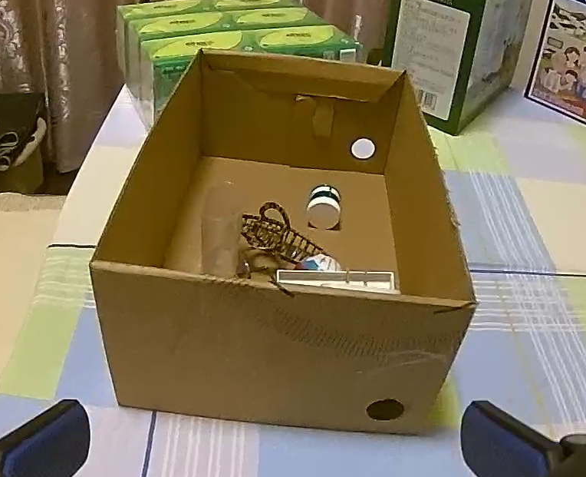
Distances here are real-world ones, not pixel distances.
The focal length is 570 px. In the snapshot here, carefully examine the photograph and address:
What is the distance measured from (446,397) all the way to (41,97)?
1.655 m

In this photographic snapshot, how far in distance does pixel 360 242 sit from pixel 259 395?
8.77 inches

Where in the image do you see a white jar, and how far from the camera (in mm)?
(324, 208), 531 mm

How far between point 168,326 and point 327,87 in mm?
335

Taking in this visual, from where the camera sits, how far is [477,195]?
2.045 feet

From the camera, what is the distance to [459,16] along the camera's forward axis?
2.087 feet

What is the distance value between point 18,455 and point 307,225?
0.463 meters

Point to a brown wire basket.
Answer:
(269,231)

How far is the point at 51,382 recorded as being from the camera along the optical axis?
0.378 m

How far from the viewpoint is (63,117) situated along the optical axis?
1.741 m

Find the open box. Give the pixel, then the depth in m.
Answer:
(284, 362), 0.327 m

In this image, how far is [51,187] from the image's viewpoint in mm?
1757

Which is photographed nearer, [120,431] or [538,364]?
[120,431]

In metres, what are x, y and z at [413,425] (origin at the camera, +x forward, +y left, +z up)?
(0.364, -0.082, -0.125)

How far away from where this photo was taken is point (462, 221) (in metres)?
0.578

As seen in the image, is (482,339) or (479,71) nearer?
(482,339)

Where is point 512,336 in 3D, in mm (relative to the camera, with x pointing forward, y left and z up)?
(460, -189, -82)

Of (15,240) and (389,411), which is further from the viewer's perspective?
(15,240)

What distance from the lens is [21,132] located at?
151.4cm

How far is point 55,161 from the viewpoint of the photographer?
1830 millimetres
